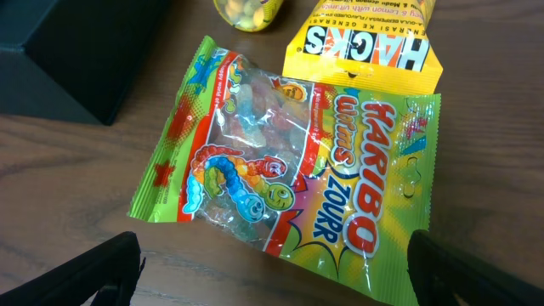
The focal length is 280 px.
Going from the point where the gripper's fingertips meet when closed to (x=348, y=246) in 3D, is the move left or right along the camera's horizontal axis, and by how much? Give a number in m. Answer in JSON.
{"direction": "right", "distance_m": 0.045}

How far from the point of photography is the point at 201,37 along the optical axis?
25.3cm

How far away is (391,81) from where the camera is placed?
0.660 feet

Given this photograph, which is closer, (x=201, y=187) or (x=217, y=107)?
(x=201, y=187)

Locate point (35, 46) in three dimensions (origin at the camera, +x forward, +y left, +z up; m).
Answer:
(0.148, 0.127, 0.057)

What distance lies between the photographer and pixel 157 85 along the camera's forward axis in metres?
0.23

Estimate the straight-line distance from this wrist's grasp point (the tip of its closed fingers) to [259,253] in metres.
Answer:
0.08

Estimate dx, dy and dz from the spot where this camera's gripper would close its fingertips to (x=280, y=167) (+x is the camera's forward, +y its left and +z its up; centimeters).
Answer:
(7.4, -0.7, 2.6)

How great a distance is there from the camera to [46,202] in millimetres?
189

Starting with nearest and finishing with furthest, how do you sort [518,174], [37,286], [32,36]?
[37,286], [32,36], [518,174]

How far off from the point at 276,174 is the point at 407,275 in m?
0.09

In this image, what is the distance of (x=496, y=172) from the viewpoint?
0.19m

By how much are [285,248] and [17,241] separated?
0.17m

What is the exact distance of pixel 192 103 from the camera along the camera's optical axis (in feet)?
0.64

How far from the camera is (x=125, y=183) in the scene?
0.19 metres

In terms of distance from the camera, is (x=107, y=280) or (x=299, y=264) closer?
(x=107, y=280)

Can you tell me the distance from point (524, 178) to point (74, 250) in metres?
0.30

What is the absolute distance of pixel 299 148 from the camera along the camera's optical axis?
17.3 centimetres

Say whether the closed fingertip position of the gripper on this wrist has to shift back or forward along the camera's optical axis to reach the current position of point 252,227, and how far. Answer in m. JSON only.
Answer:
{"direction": "forward", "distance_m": 0.065}

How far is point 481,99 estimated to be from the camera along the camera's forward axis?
0.21 m

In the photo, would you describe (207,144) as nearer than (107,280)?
No

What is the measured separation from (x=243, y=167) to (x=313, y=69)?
0.325ft

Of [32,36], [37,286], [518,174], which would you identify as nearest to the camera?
[37,286]

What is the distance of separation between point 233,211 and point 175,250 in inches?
1.87

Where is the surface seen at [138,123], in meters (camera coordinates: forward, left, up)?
(0.214, 0.102, 0.022)

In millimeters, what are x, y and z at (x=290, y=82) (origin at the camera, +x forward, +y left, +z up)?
(202, -15, 50)

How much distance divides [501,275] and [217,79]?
0.593 feet
